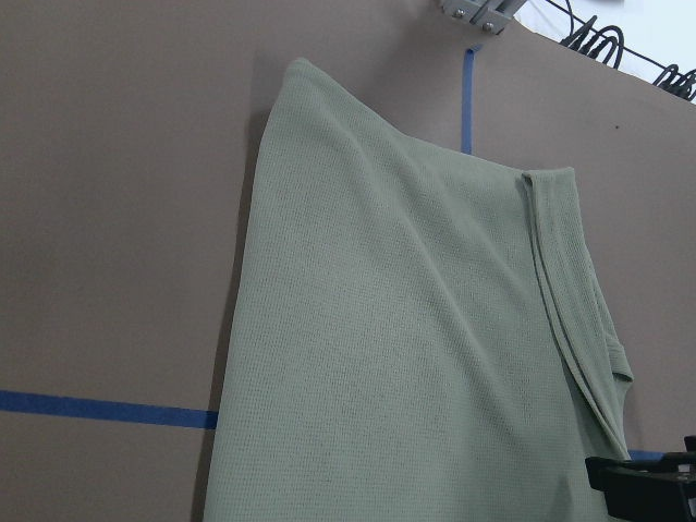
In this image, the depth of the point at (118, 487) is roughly 0.270 m.
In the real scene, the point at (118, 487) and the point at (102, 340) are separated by 0.080 m, point to point.
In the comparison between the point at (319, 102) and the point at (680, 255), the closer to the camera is the point at (319, 102).
